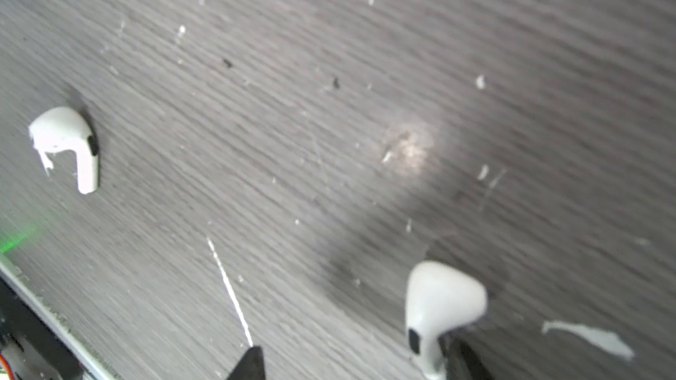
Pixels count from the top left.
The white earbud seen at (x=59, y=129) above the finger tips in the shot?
yes
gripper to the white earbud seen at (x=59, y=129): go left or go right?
left
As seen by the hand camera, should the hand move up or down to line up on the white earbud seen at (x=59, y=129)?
up
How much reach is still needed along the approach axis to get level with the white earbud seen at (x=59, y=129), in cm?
6.0
